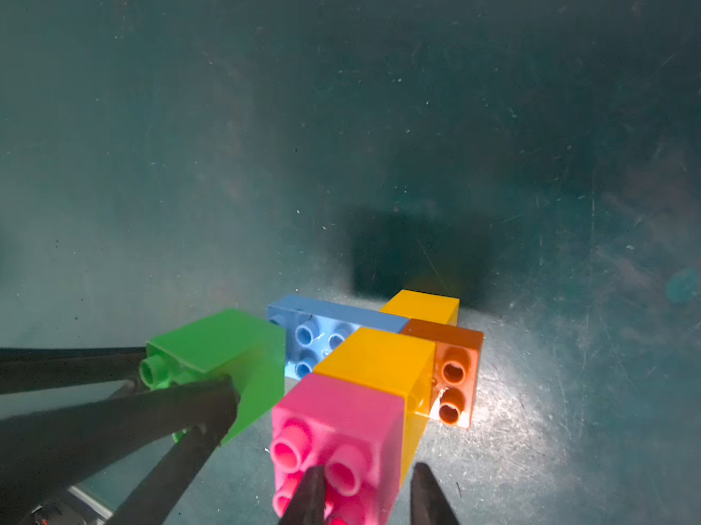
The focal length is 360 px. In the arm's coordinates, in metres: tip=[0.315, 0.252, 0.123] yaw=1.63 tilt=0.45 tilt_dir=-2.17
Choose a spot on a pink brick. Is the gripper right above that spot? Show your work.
Pink brick: pixel (340, 406)
Spot straight below the gripper: (358, 489)
Gap right in the picture: about -0.006 m
Gap up in the picture: about 0.019 m
Picture right, in the arm's axes = (cos(yaw), sin(yaw)) = (cos(1.63), sin(1.63)) = (-0.059, 0.998)
Picture up, in the arm's axes = (-sin(yaw), cos(yaw)) = (-0.998, -0.059)
Move = gap right * picture right + gap up * picture up = -0.006 * (-0.059, 0.998) + 0.019 * (-0.998, -0.059) = (-0.019, -0.007) m
Goal = tip + move = (0.315, 0.252) + (-0.019, -0.007) = (0.296, 0.245) m
Distance to move = sqrt((-0.019)^2 + (-0.007)^2) = 0.02025 m
Lined up (within 0.02 m)? 0.02025 >= 0.02, so no
